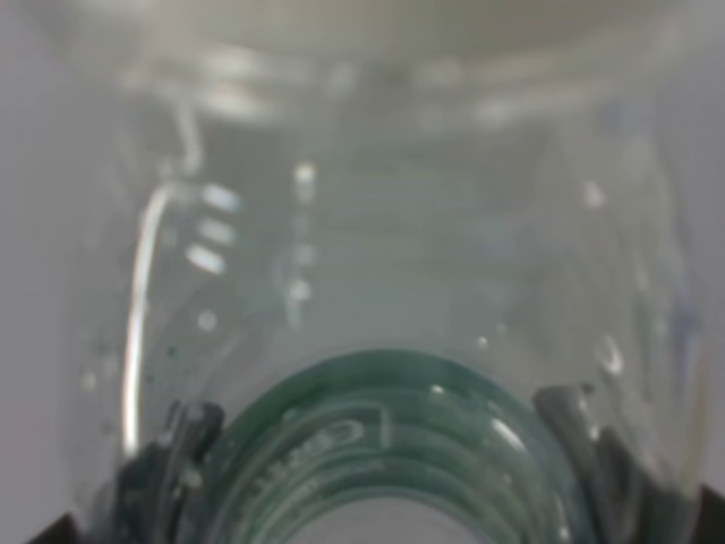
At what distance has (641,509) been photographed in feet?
0.292

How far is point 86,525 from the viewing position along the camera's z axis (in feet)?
0.263

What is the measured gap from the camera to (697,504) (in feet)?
0.272

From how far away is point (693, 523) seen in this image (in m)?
0.078

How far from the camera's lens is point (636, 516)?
9.0cm
